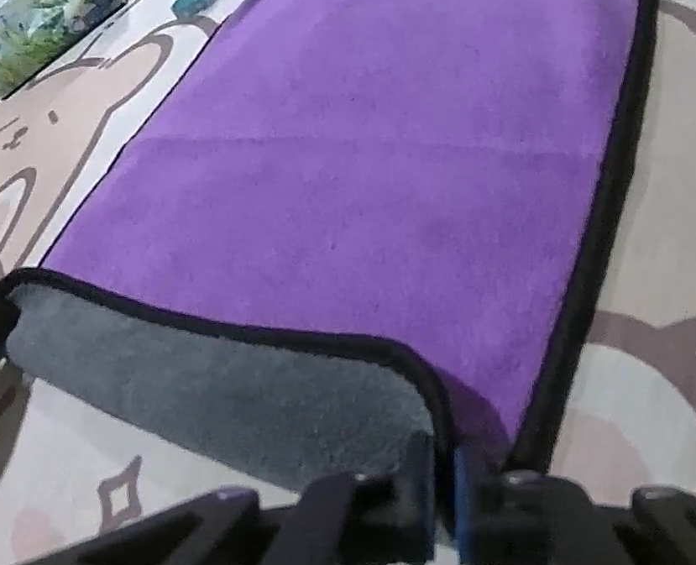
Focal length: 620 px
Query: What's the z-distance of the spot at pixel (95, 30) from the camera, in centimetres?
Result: 58.6 centimetres.
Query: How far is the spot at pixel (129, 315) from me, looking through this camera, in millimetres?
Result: 260 millimetres.
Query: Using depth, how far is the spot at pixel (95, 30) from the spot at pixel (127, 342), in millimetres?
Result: 478 millimetres.
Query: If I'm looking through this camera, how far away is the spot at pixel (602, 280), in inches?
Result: 7.4 inches.
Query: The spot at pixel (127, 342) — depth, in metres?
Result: 0.250 metres.
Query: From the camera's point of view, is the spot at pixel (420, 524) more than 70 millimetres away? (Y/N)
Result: Y.
